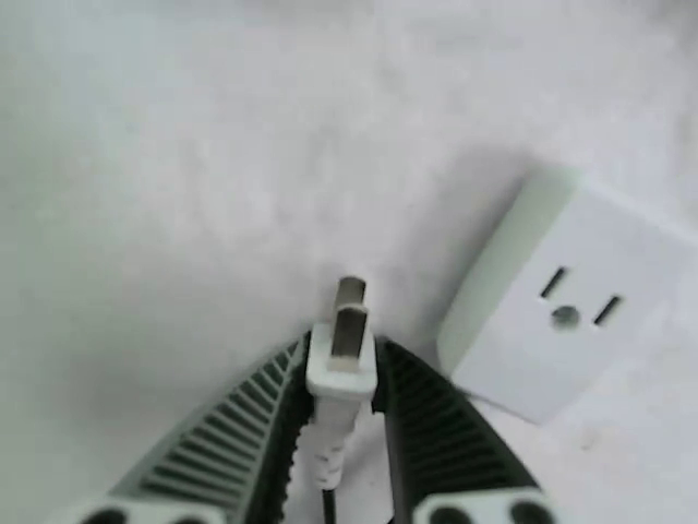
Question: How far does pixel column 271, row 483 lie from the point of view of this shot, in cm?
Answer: I'd say 8.9 cm.

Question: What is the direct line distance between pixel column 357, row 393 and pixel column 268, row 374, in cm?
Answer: Roughly 2.1 cm.

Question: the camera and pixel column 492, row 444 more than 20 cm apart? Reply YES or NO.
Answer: NO

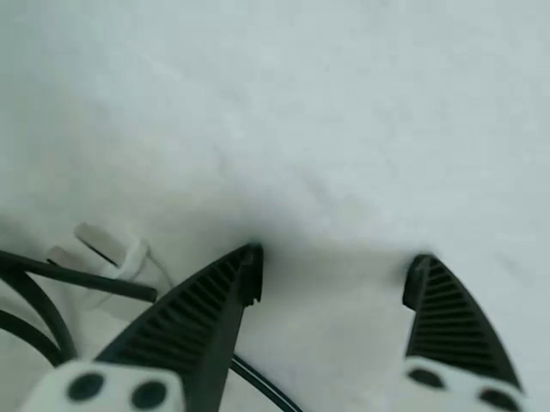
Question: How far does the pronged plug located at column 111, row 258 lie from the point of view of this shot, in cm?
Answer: I'd say 14.5 cm.

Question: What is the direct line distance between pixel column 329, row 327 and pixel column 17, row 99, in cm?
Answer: Roughly 14.7 cm.

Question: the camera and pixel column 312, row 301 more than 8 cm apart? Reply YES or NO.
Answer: YES

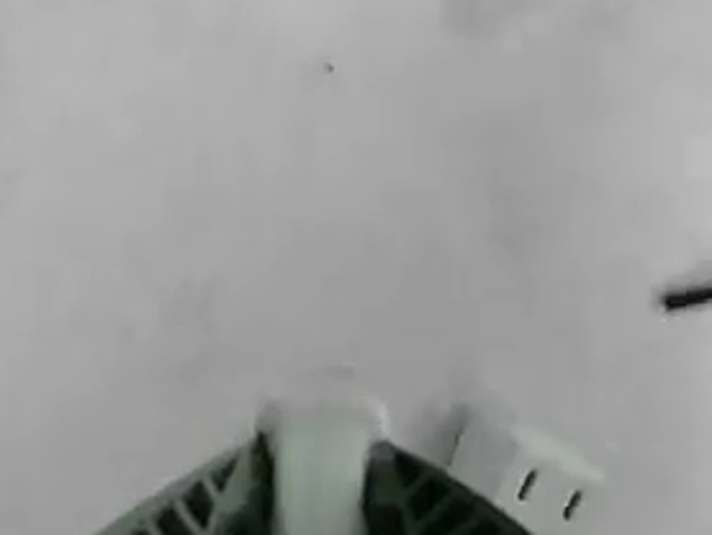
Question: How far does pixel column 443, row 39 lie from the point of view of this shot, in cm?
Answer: I'd say 22.6 cm.

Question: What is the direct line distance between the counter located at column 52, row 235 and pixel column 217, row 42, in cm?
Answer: Roughly 4.6 cm.

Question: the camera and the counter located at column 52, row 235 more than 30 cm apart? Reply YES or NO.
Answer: NO

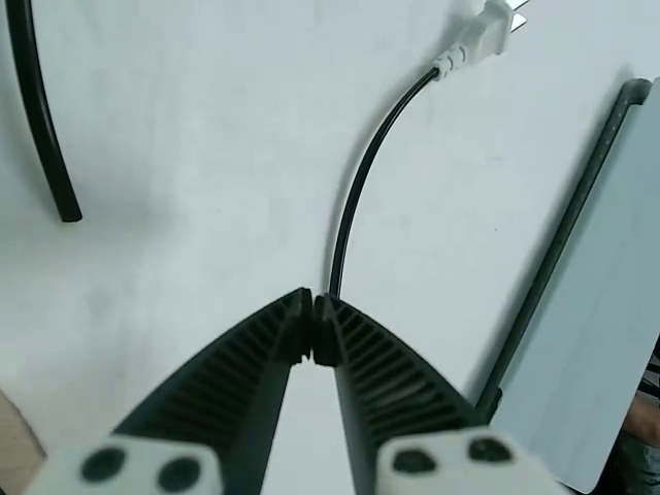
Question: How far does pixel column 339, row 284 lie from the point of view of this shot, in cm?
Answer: I'd say 20.0 cm.

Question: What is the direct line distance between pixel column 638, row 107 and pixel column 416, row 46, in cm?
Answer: Roughly 19.1 cm.

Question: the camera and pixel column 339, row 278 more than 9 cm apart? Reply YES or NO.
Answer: YES

